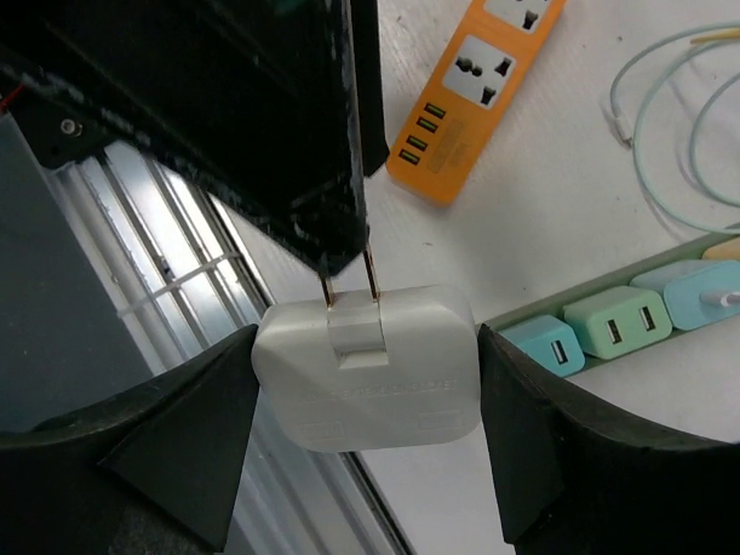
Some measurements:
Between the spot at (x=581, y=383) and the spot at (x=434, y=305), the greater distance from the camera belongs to the spot at (x=581, y=383).
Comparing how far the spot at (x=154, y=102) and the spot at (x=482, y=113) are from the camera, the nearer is the spot at (x=154, y=102).
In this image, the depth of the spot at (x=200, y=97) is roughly 84 mm.
